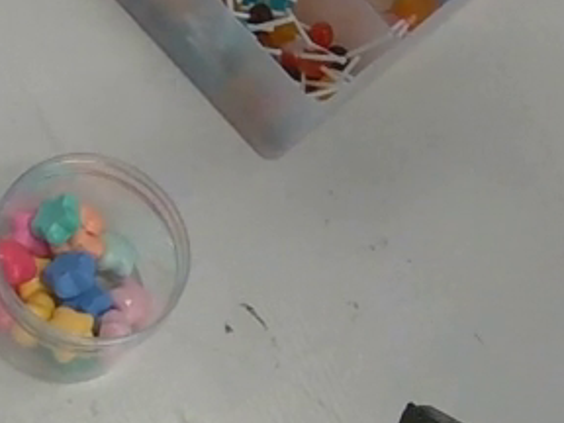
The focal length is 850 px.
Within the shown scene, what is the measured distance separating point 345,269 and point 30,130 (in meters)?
0.174

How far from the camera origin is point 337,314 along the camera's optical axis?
1.431ft

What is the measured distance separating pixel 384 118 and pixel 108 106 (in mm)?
160

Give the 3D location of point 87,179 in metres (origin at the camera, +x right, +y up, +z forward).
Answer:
(-0.084, 0.014, 0.361)

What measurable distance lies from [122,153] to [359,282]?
13.8 cm

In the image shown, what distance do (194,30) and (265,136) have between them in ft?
0.207

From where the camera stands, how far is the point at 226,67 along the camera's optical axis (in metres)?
0.438

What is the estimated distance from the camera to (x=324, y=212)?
0.459 meters

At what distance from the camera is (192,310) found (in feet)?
1.325

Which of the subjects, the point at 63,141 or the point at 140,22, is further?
the point at 140,22

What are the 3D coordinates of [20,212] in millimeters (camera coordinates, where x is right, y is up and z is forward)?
(-109, 0, 347)

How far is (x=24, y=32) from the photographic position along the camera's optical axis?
432 millimetres

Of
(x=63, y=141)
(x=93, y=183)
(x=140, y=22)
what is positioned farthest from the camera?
(x=140, y=22)

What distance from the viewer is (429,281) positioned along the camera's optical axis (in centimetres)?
46.8

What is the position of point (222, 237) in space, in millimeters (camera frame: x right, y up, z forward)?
(-31, -14, 427)

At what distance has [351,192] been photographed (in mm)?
472

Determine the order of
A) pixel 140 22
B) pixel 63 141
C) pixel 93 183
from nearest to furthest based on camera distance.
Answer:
pixel 93 183 < pixel 63 141 < pixel 140 22

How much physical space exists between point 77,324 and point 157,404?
0.059m

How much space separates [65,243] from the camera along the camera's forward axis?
366 millimetres

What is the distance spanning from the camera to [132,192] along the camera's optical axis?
36.2cm

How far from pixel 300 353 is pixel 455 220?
130 millimetres
